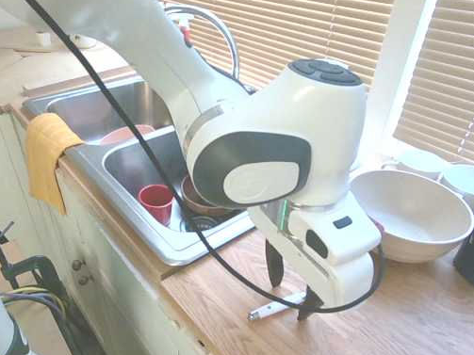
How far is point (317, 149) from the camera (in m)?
0.341
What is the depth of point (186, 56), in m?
0.383
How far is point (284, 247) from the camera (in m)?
0.474
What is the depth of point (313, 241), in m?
0.384
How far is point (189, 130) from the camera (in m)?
0.363
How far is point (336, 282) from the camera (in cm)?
38.0
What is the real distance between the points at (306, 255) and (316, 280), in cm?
2.9
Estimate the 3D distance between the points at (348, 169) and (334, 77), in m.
0.097
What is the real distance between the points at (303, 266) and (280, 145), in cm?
18.9
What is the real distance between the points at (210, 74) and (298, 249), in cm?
22.7
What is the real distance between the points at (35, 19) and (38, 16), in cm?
0.5
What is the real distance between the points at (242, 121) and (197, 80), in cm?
10.4
